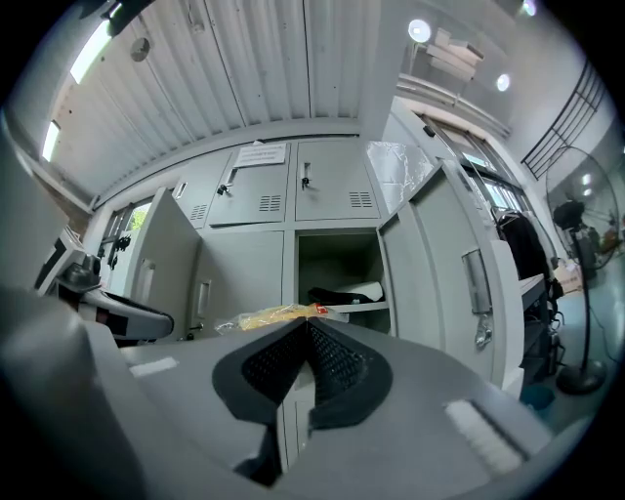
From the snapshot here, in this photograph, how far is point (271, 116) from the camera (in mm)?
1229

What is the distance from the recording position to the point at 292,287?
1.165ft

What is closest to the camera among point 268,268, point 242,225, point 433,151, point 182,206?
point 268,268

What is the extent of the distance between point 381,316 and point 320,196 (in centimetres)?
47.6

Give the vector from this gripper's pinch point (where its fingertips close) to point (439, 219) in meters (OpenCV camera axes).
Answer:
(0.233, -0.100, 0.101)

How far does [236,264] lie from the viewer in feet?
1.24

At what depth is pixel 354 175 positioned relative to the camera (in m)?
0.48

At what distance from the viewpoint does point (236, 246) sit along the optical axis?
39.7 centimetres

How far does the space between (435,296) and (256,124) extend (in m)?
1.95

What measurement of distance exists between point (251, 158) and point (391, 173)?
2.006 feet

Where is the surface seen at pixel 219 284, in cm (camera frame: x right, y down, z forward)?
(-24.5, 10.5, 35.5)

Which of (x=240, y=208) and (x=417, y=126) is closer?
(x=240, y=208)

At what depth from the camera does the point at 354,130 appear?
1.23 m

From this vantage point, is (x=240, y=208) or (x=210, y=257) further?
(x=240, y=208)

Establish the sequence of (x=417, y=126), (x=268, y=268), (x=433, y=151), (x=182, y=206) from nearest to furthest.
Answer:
(x=268, y=268), (x=182, y=206), (x=433, y=151), (x=417, y=126)

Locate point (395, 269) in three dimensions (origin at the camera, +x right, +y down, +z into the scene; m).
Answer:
(0.213, 0.058, 0.335)

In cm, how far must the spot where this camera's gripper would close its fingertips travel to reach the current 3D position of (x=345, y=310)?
31.4

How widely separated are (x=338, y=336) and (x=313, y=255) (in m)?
0.62

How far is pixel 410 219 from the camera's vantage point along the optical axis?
10.69 inches

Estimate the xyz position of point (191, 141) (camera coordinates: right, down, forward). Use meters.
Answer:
(-1.447, -1.283, 1.280)

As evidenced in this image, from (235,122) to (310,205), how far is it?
165.9 centimetres

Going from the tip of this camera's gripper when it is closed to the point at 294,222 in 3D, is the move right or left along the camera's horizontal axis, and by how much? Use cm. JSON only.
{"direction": "left", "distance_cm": 3.9}

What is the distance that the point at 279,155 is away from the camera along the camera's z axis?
53.7cm

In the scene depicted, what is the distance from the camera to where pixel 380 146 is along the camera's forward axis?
0.66 m

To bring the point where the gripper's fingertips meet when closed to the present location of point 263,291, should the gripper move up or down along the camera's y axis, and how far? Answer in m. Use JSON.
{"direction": "down", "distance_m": 0.062}

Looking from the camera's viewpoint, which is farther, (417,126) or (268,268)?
(417,126)

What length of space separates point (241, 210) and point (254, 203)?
0.153 feet
